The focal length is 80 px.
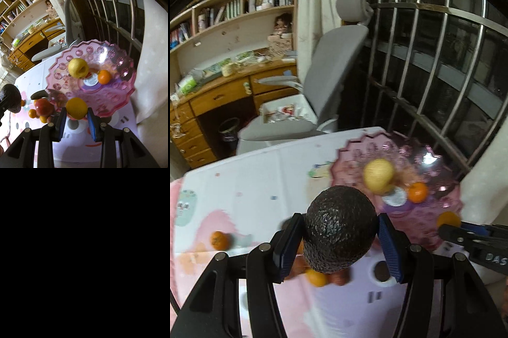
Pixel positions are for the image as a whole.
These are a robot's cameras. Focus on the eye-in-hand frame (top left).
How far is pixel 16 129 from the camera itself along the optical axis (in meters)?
0.268

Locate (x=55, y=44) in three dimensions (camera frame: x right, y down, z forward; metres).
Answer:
(-0.293, -0.430, 0.725)

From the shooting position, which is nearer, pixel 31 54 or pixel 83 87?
pixel 83 87

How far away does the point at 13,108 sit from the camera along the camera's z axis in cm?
11.2

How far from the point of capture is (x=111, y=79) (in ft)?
0.810

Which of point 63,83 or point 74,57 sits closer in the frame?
point 63,83

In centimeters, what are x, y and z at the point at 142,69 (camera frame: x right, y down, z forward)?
(12.0, -3.0, 12.6)

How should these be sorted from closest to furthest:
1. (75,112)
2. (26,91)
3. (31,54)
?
(75,112) → (26,91) → (31,54)

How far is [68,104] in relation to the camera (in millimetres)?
109

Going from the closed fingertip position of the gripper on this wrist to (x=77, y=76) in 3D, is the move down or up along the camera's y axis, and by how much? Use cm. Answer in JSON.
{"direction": "up", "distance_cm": 7.0}

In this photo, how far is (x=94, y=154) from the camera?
0.165 meters

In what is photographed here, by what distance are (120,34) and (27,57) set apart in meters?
1.396

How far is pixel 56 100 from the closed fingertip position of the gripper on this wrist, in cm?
10.7

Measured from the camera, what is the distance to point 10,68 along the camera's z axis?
3.309 feet

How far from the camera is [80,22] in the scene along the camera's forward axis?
1.732 ft

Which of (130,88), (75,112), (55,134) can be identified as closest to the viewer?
(55,134)

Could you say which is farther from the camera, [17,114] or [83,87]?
[17,114]

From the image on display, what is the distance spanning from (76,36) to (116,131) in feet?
2.045

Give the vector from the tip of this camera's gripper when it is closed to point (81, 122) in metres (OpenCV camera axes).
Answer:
(0.006, 0.075, 0.098)

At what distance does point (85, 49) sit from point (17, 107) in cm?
29.6

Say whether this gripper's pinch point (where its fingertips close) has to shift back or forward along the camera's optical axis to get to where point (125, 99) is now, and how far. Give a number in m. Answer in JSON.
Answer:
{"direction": "forward", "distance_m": 0.028}

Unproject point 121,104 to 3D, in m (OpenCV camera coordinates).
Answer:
(0.083, 0.042, 0.152)

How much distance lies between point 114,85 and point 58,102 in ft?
0.559

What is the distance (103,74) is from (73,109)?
0.158 m

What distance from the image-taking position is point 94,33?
0.750 metres

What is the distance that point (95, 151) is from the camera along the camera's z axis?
0.559 feet

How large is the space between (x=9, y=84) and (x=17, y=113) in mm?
354
